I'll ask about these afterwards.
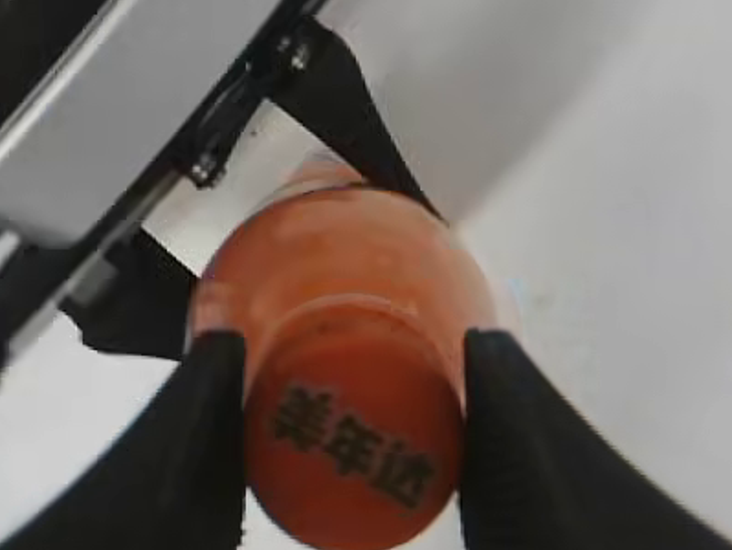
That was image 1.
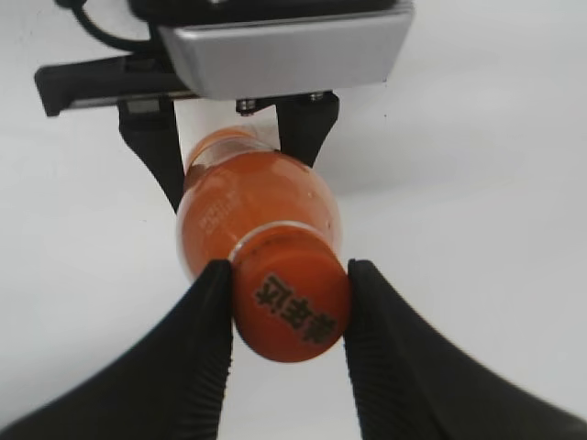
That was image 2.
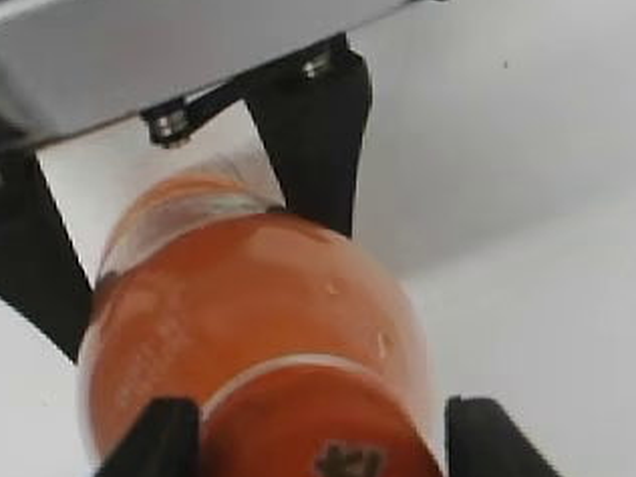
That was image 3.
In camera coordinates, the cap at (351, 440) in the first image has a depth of 114 mm.
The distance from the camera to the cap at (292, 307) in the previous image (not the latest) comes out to 106 mm.
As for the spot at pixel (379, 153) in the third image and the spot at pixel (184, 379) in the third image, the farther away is the spot at pixel (379, 153) in the third image.
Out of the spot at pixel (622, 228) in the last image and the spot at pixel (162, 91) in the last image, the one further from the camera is the spot at pixel (622, 228) in the last image.
